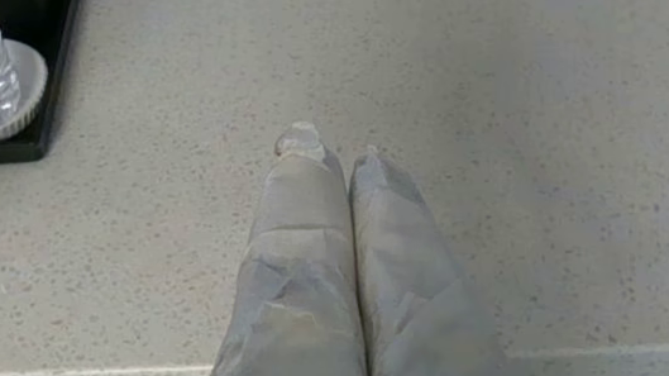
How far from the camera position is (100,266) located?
404mm

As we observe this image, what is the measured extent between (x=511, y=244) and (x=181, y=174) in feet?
0.60

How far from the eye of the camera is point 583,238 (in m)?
0.43

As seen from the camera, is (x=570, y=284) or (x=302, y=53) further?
(x=302, y=53)

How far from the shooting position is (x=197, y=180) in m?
0.45

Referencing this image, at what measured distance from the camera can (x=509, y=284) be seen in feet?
1.35

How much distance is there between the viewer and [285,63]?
0.52m

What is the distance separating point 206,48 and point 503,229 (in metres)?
0.23

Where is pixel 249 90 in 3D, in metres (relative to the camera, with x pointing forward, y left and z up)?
(0.502, 0.053, 0.059)

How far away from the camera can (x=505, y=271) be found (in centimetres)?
41.7

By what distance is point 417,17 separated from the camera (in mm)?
557

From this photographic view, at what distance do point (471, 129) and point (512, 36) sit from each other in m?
0.10

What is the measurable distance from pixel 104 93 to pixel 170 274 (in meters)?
0.15

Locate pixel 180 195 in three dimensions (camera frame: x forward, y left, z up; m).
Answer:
(0.439, 0.084, -0.004)

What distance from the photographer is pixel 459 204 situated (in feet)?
1.46

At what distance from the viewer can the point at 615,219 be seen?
441 millimetres

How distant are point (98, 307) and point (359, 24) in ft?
0.88

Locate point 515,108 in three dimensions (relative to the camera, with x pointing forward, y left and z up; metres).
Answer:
(0.500, -0.107, 0.047)

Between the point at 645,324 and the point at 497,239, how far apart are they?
8.2 centimetres
